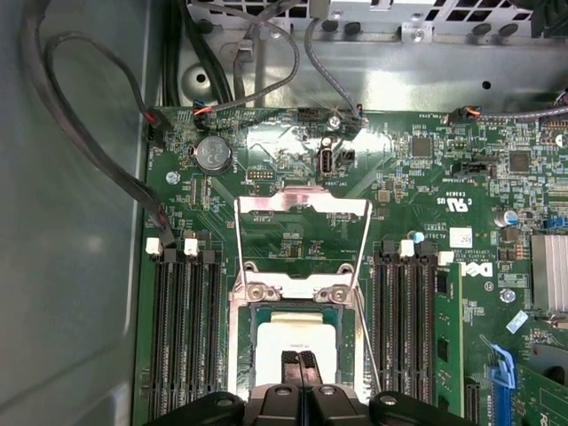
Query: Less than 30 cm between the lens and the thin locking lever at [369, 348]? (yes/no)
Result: yes
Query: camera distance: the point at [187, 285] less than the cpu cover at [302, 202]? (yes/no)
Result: no
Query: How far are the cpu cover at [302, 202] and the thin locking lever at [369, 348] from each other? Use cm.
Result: 8.9 cm
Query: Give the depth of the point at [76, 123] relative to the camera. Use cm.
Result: 12.0 cm
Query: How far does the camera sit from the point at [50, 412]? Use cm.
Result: 13.1 cm
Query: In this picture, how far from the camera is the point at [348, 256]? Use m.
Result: 0.202 m
